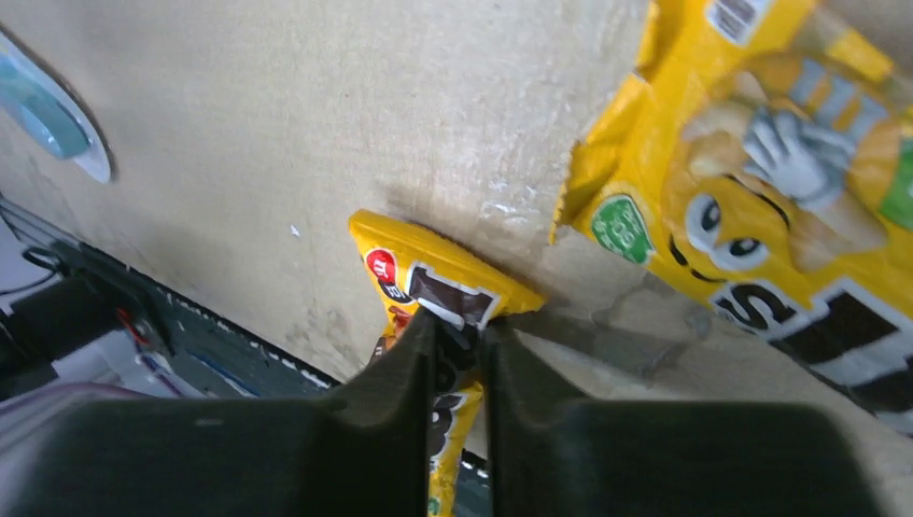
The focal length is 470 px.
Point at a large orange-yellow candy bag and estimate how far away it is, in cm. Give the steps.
Location: (740, 182)
Edge pixels: (724, 316), (881, 53)
Apparent size = √((881 - 724)² + (316 - 53)²) = 306 px
True size ≈ 4.5 cm
Depth = focal length × true size / apparent size = 470 × 4.5 / 306 = 6.9 cm
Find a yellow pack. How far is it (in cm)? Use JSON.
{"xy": [426, 274], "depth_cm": 13.2}
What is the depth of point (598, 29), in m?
0.092
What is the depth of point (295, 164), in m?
0.175
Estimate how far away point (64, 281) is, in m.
0.419
